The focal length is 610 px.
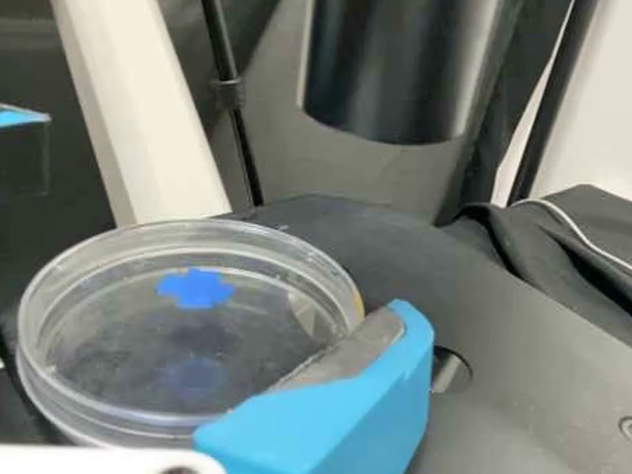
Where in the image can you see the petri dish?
(129, 347)

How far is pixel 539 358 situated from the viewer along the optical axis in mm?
203

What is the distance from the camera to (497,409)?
7.14 inches

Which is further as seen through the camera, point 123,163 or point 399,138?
point 123,163

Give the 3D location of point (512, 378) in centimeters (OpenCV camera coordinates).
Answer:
(6.5, 4.7, 19.4)

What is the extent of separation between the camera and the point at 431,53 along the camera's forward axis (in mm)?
143

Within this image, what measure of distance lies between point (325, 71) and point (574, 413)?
0.127 meters

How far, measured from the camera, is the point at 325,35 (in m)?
0.149

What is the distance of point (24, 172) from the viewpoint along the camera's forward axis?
7.92 inches

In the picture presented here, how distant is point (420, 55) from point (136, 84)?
0.181 m

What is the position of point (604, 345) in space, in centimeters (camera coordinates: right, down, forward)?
(10.5, 4.0, 21.4)

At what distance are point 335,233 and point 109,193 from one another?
4.32 inches

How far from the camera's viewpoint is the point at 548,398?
0.187 m

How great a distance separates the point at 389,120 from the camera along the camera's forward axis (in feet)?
0.492

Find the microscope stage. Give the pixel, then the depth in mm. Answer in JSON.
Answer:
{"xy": [555, 410], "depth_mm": 182}

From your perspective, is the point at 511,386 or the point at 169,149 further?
the point at 169,149

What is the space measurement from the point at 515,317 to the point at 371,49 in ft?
0.411

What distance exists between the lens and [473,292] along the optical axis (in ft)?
0.773

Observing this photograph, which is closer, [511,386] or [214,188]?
[511,386]
